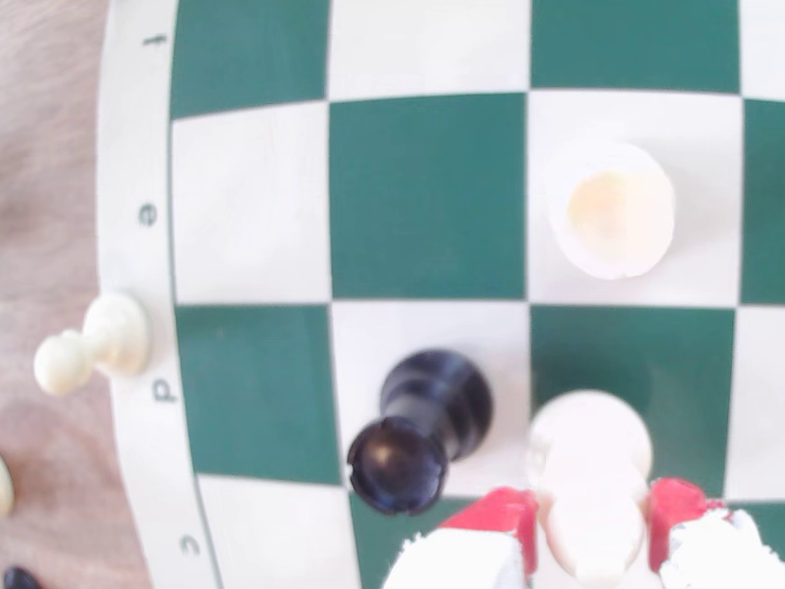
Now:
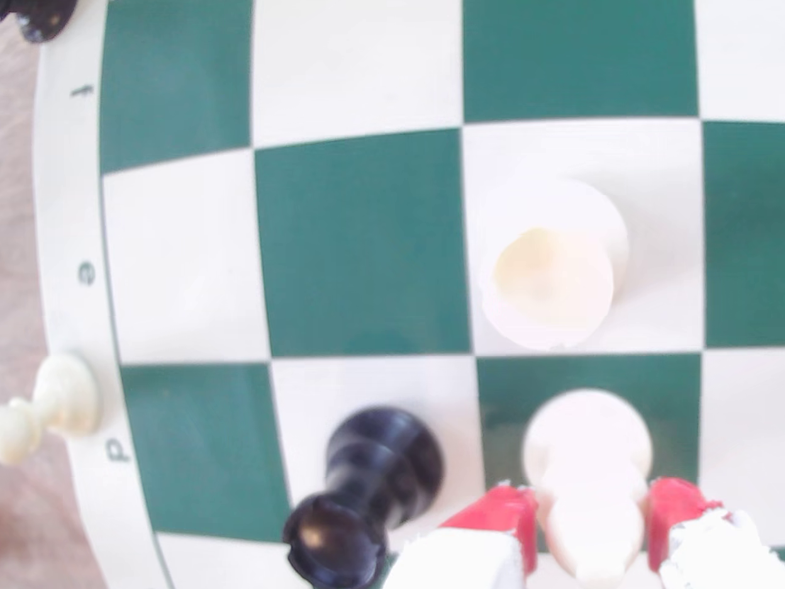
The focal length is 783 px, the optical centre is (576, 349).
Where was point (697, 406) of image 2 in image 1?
[731, 358]
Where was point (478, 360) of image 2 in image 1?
[532, 307]
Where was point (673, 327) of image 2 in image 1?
[712, 283]
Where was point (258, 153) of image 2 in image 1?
[332, 105]
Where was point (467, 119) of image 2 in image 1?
[533, 84]
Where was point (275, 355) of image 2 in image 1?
[335, 297]
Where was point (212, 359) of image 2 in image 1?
[271, 300]
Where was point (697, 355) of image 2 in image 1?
[732, 311]
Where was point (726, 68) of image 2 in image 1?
[766, 55]
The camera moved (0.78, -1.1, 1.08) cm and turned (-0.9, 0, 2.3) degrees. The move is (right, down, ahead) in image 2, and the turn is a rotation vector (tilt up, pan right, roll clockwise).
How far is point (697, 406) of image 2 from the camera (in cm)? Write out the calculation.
In image 1: (731, 358)
Lens distortion: small
With the camera's turn undone = (731, 358) rotated by (0.9, 0, -2.3) degrees = (731, 339)
Shift in y = 339 - 406 = -67 px
Pixels from centre = 339 - 349 = -10 px
Depth = (focal length * move down - pixels from centre * move ahead) / shift = (783 * (-1.1) - (-10) * 1.08) / (-67) = (-861.3 - (-10.8)) / (-67) = -850.5 / (-67) = 12.7 cm
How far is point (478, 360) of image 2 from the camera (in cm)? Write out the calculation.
In image 1: (532, 307)
Lens distortion: small
With the camera's turn undone = (532, 307) rotated by (0.9, 0, -2.3) degrees = (530, 296)
Shift in y = 296 - 360 = -64 px
Pixels from centre = 296 - 349 = -53 px
Depth = (focal length * move down - pixels from centre * move ahead) / shift = (783 * (-1.1) - (-53) * 1.08) / (-64) = (-861.3 - (-57.24)) / (-64) = -804.06 / (-64) = 12.6 cm
